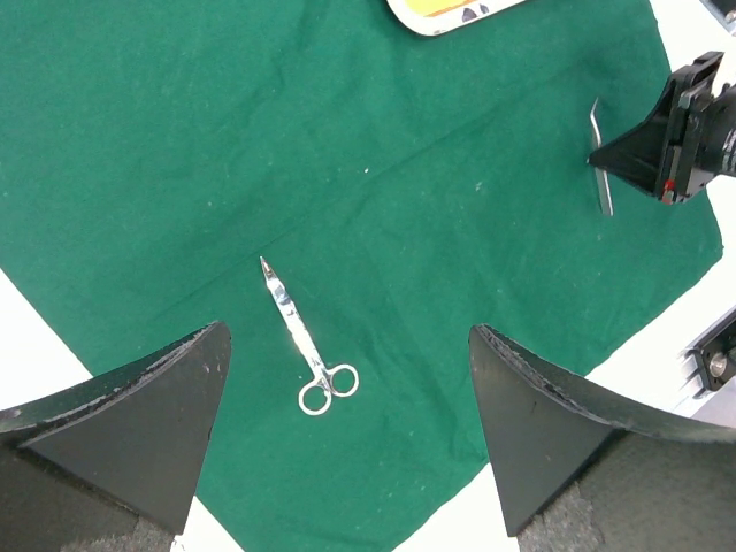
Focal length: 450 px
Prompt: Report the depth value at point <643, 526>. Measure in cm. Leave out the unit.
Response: 6.0

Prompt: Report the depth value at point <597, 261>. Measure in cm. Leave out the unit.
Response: 46.1

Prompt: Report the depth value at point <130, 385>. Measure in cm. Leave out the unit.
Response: 9.1

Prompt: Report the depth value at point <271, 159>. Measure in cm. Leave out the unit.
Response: 33.4

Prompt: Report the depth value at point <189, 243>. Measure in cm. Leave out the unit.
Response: 32.0

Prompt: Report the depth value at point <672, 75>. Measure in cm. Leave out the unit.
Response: 32.0

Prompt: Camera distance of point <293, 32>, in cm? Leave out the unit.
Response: 32.9

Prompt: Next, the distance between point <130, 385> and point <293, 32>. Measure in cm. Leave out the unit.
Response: 31.4

